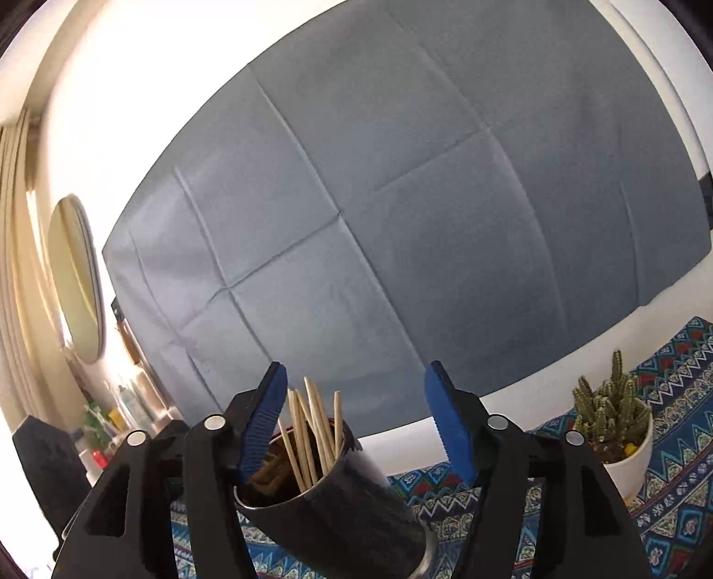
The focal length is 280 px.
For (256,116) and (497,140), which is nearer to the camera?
(497,140)

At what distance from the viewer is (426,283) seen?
33.2 cm

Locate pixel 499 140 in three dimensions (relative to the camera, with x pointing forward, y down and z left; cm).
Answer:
(27.0, -17.5, -16.8)

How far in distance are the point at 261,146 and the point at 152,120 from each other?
1.019 ft

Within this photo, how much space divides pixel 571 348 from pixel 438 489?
0.253 metres

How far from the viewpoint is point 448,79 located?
10.47 inches

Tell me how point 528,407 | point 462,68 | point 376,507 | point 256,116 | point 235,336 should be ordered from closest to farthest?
1. point 376,507
2. point 462,68
3. point 528,407
4. point 256,116
5. point 235,336

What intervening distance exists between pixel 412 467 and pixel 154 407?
629mm

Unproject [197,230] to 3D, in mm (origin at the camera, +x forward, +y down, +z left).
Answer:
(403, -96, 256)

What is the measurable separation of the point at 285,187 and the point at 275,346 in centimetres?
22.8

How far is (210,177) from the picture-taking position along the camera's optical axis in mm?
376

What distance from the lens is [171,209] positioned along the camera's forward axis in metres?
0.410

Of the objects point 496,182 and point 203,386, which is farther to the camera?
point 203,386

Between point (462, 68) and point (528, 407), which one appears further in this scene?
point (528, 407)

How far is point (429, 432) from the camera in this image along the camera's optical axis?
14.45 inches

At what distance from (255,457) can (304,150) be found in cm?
34.9

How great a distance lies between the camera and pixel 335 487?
13.9cm

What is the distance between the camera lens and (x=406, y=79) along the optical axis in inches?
10.97

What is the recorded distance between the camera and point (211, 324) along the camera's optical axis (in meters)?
0.435

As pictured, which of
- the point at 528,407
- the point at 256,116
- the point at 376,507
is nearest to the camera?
the point at 376,507

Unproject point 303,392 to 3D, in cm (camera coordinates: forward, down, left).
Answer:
(41.5, 16.0, 8.2)

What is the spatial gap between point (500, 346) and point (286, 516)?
1.013 ft

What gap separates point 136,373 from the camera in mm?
533
